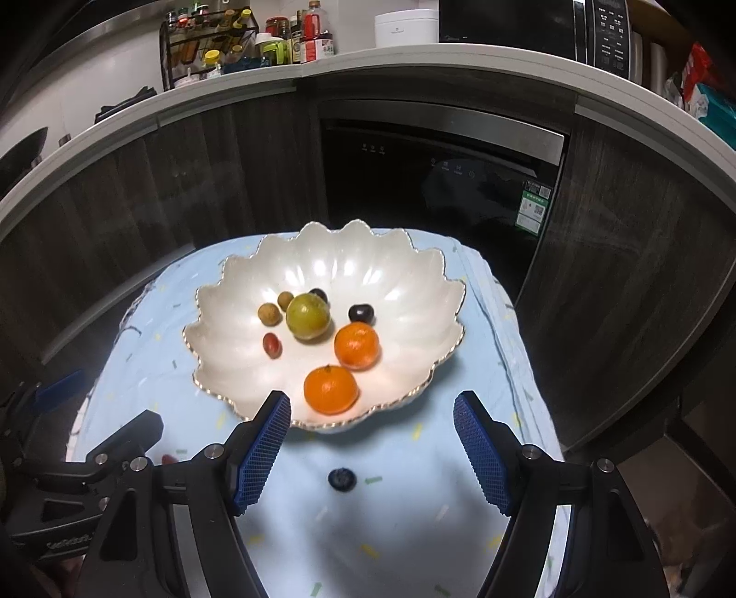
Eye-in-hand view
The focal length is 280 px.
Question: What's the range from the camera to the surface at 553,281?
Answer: 0.405m

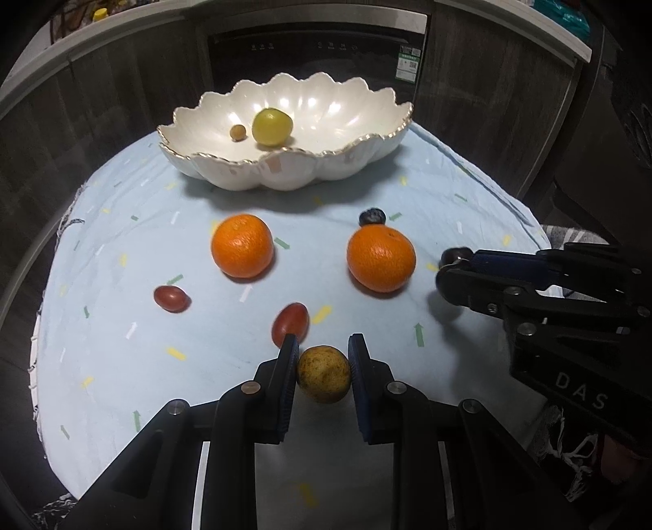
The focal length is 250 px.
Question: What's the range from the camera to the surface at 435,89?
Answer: 0.375m

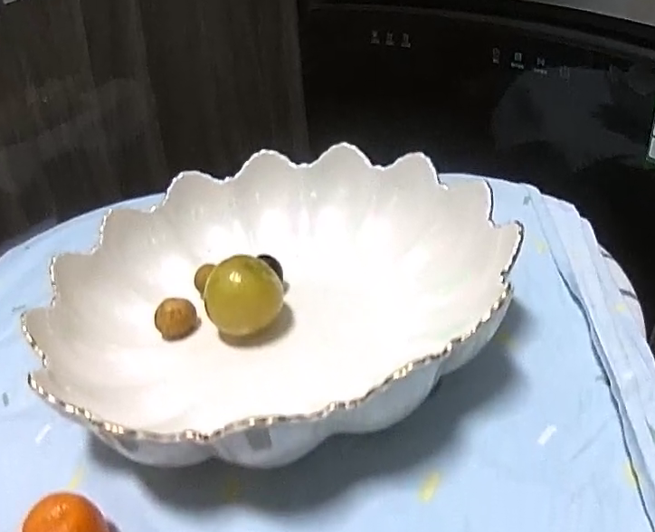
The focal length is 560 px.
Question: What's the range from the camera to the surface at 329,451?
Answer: 0.261m

